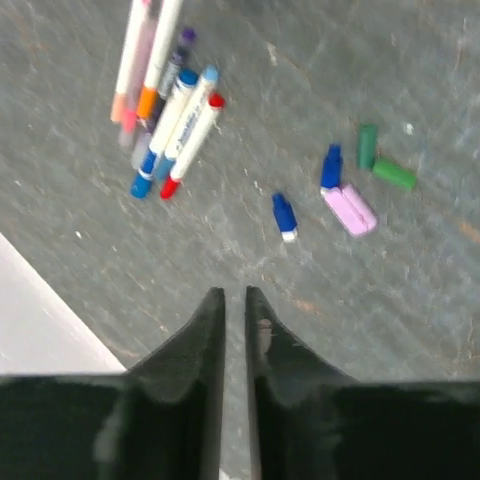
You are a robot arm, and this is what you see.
Is the TCP nearer the green cap at [388, 170] or the blue-and-white pen at [188, 79]?
green cap
Relative to the TCP, is the thin white pen barrel at [208, 115] off to the right? Write 1 for yes and 0 for no.
0
camera to the thin white pen barrel at [208, 115] distance pls
Answer in cm.
34.3
